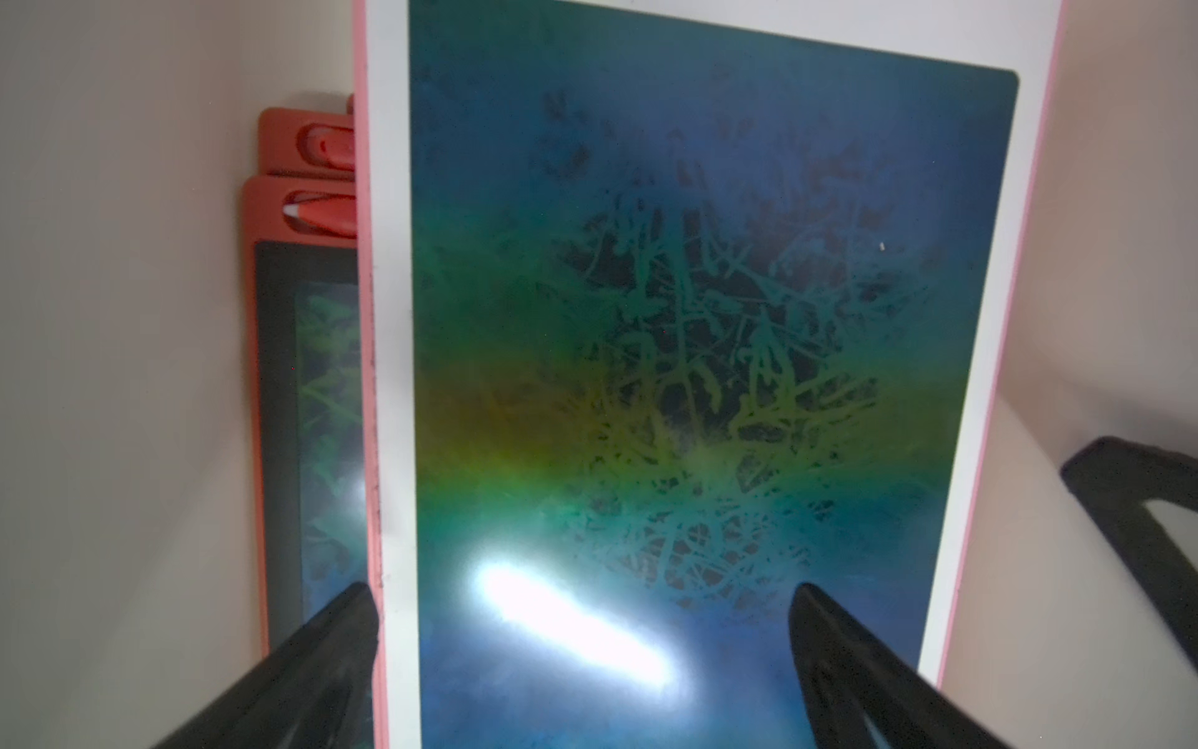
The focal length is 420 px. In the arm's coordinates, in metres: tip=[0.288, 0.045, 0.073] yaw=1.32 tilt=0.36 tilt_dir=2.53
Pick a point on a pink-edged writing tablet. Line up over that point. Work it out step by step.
Pink-edged writing tablet: pixel (681, 259)
Spot straight below the gripper: (578, 534)
Gap right in the picture ≈ 0.029 m
Gap up in the picture ≈ 0.076 m
Picture right, in the arm's axes = (cos(yaw), sin(yaw)) = (cos(1.32), sin(1.32)) = (0.248, 0.969)
Picture up, in the arm's axes = (-sin(yaw), cos(yaw)) = (-0.969, 0.248)
Move = gap right · picture right + gap up · picture up = 0.029 · (0.248, 0.969) + 0.076 · (-0.969, 0.248) = (-0.066, 0.047) m
Goal = tip + move = (0.288, 0.045) + (-0.066, 0.047) = (0.222, 0.092) m
Distance to move = √((-0.066)² + 0.047²) = 0.081 m
Lined up already (within 0.02 m)? 0.081 ≥ 0.02, so no
